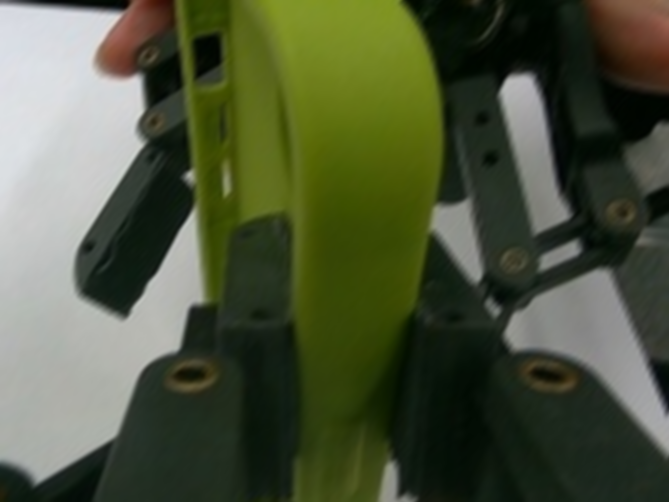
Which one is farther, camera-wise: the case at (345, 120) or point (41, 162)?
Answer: Point (41, 162)
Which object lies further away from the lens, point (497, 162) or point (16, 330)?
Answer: Point (16, 330)
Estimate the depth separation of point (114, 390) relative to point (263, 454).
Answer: Approx. 16.3 centimetres
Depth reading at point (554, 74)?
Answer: Approx. 14.9 centimetres
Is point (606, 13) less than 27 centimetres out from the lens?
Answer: Yes
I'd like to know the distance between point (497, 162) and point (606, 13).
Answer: Approx. 5.2 centimetres
